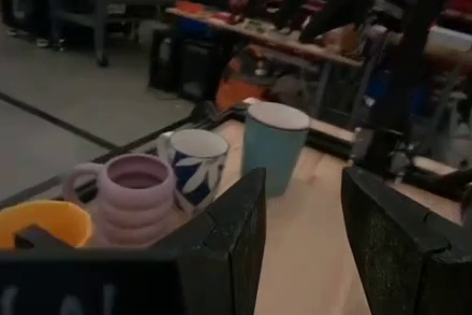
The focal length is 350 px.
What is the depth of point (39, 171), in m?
1.86
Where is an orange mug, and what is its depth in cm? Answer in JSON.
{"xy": [58, 216], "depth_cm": 33.1}
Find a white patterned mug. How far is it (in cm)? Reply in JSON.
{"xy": [192, 148], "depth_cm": 47.5}
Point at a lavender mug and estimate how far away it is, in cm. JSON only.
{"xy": [135, 179], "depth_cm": 43.3}
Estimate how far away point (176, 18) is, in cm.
339.4
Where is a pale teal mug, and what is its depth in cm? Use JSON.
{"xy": [278, 125], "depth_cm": 47.1}
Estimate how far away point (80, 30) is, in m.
3.79
